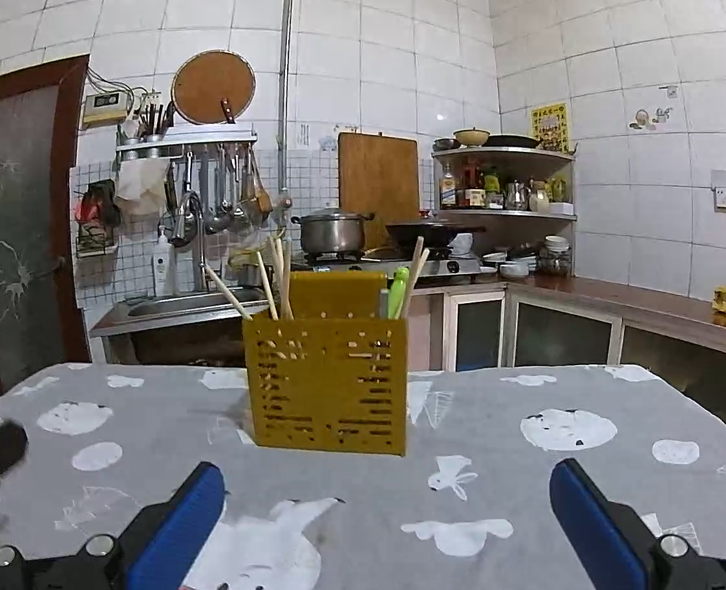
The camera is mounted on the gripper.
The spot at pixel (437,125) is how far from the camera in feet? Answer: Depth: 6.6 feet.
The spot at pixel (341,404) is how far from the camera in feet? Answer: Depth: 1.1 feet.
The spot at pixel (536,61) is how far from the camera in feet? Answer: Depth: 6.2 feet.
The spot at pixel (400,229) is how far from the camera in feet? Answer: Depth: 5.3 feet.
